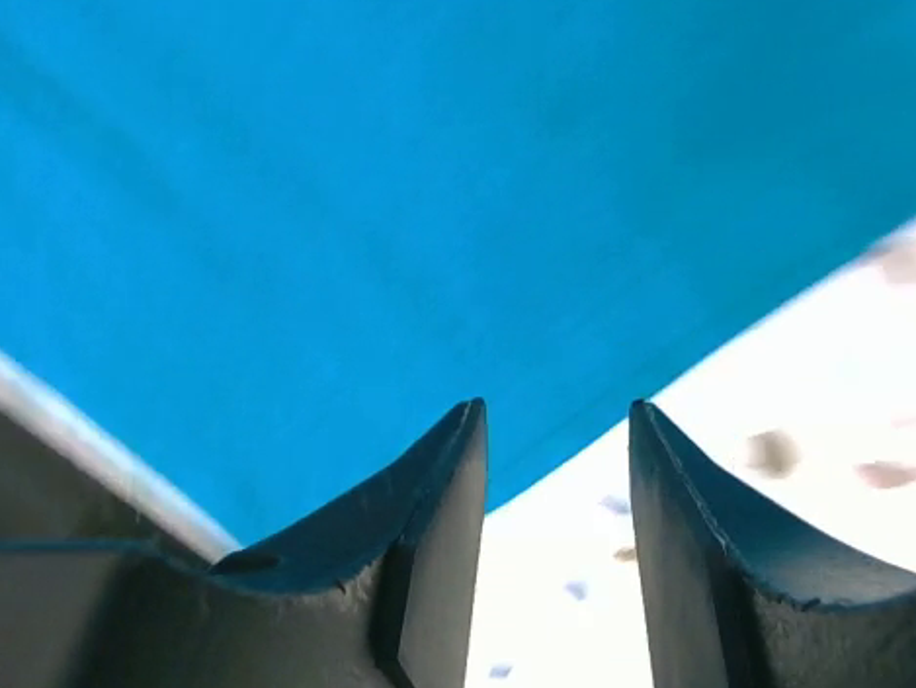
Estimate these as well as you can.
[INFO] the blue cloth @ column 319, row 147 forward separation from the fingertips along the gripper's pointing direction (centimetres): 9.5
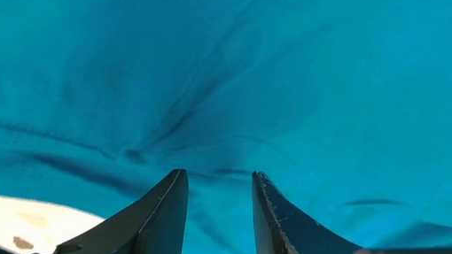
[INFO] the blue cloth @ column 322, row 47 forward separation from the fingertips along the gripper's pointing direction (centimetres): 3.4
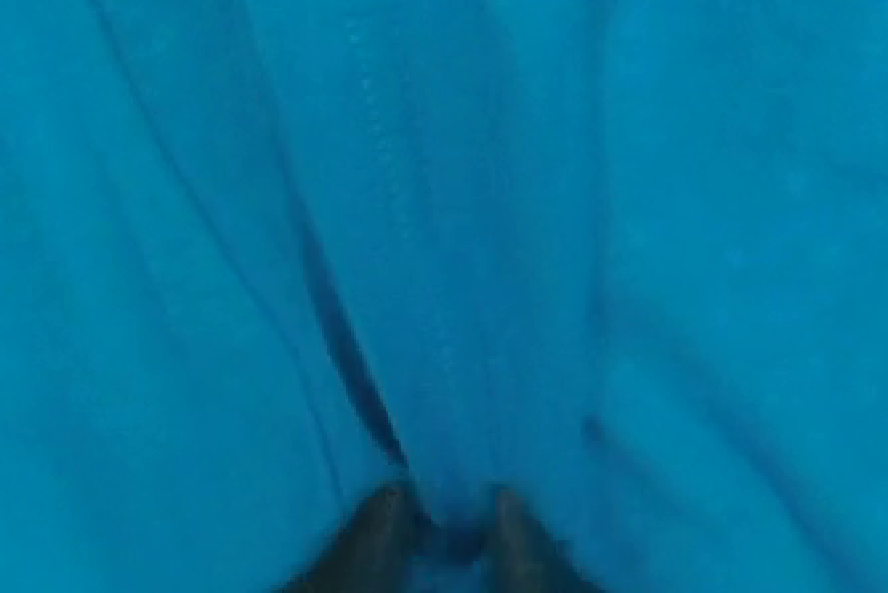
[INFO] the long teal-blue cloth t-shirt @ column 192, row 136 forward separation from the fingertips along the gripper's pointing direction (centimetres): 5.4
